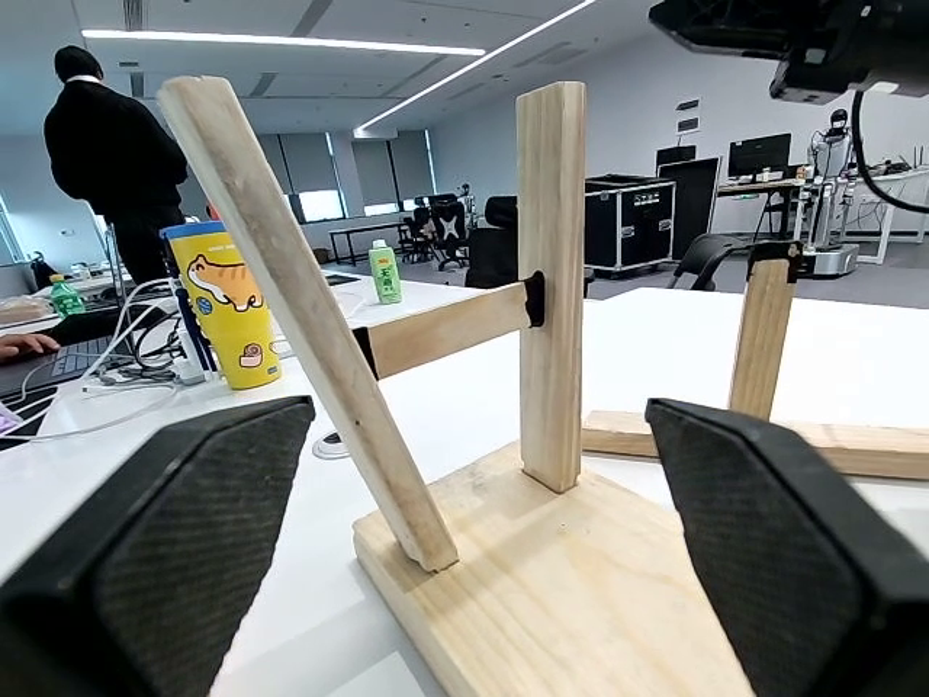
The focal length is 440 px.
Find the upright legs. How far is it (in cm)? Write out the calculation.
Position in the image: (552, 283)
Edge pixels: (551, 84), (551, 490)
Apparent size = 490 - 84 = 406 px
Physical size ≈ 21.4 cm
Distance = focal length * physical size / apparent size = 440 * 21.4 / 406 = 23.2 cm
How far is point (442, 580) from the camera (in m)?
0.208
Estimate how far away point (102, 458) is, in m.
0.443
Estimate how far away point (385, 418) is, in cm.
18.4
